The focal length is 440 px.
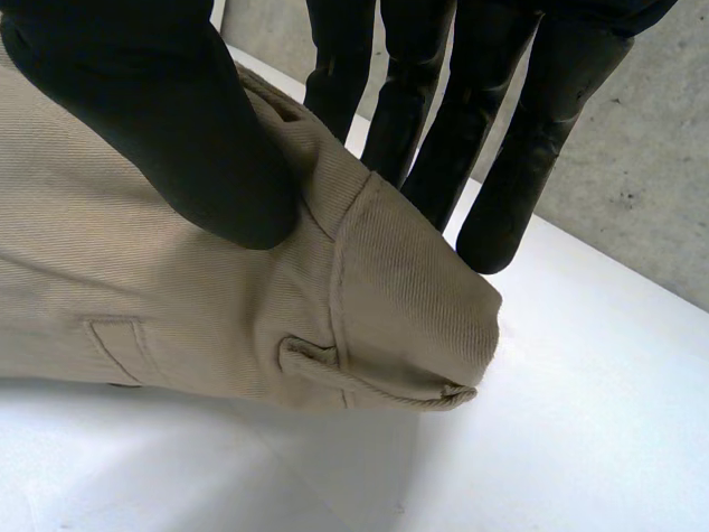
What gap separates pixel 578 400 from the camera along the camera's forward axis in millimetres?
279

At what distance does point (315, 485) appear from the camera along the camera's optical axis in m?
0.174

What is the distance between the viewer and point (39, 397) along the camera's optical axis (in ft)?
0.531

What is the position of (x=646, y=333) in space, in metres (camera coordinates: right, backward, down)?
(0.269, -0.404, 0.062)

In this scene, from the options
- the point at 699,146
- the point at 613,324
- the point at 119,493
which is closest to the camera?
the point at 119,493

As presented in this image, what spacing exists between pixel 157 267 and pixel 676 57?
59.8 centimetres

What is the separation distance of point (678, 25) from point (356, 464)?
0.577 metres

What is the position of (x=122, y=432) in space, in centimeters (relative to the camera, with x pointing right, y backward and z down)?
(-8.6, -16.2, 6.2)

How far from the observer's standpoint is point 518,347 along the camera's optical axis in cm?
30.5

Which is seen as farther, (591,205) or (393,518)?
(591,205)

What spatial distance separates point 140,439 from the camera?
6.39 inches

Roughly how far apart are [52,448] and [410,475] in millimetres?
139

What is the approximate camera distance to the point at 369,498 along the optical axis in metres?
0.178

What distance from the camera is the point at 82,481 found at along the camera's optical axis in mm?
146

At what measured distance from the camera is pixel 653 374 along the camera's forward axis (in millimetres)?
341

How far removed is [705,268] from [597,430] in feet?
1.261

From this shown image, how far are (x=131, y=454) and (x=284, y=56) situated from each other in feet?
2.579

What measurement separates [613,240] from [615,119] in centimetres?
15.0

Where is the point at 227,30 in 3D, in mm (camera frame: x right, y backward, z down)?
(-253, -865, -468)

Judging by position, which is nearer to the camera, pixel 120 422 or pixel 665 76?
pixel 120 422

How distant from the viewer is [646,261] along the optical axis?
1.809 ft

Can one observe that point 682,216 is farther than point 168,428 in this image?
Yes

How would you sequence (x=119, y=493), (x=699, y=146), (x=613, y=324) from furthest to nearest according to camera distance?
(x=699, y=146) > (x=613, y=324) > (x=119, y=493)
